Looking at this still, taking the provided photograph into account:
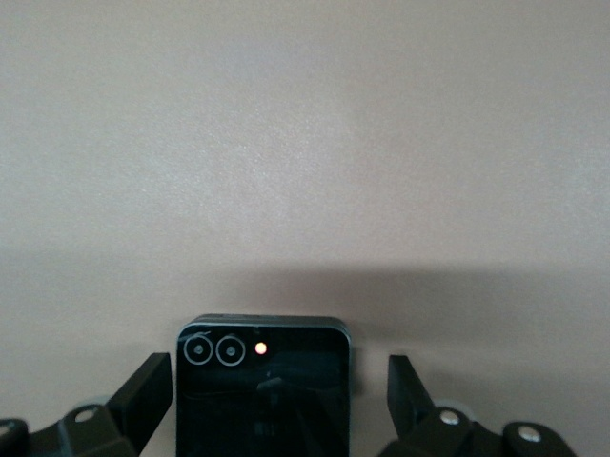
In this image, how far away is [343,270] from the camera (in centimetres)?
16.2

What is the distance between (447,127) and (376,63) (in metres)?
0.042

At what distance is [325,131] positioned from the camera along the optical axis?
0.163m

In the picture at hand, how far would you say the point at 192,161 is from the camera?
16.7 centimetres

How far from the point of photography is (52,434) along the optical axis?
10.3cm

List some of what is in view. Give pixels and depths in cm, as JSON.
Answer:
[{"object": "small squarish black phone", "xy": [262, 395], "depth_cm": 14.6}]

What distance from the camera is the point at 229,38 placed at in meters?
0.166

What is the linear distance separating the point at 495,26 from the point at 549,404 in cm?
16.5

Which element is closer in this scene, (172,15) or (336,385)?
(336,385)

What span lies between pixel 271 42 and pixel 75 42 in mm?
93

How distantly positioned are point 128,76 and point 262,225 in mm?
94

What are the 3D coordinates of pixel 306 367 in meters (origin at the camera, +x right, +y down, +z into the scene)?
(0.000, 0.055, 0.146)

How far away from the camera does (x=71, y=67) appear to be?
0.171m

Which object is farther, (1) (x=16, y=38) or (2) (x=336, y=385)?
(1) (x=16, y=38)

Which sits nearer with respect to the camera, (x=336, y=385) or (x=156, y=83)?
(x=336, y=385)

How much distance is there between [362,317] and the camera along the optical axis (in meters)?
0.161

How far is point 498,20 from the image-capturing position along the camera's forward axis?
15.9cm

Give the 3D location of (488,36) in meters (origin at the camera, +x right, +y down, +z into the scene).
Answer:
(0.079, -0.084, 0.159)
